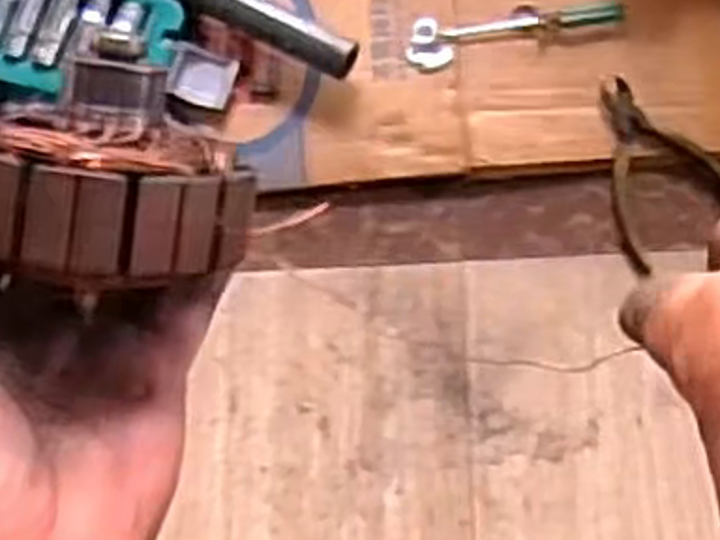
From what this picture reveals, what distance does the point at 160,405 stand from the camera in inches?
13.63

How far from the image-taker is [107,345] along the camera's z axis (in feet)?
1.16

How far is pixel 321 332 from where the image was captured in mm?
752

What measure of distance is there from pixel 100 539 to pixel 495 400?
0.43 m

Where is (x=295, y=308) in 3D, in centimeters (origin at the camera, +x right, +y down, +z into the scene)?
(-3.6, 2.2, 75.7)

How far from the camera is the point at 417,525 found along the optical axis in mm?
722

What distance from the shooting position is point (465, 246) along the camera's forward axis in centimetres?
74.9

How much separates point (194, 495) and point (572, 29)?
0.36 metres

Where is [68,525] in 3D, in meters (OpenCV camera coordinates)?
(-0.067, 0.059, 0.311)

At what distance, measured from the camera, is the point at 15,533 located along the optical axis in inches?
11.88

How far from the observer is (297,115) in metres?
0.76

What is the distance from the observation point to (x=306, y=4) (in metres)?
0.77

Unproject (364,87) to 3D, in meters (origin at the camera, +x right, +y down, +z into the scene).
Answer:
(0.004, -0.112, 0.755)

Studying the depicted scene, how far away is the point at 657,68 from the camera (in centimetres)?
74.5
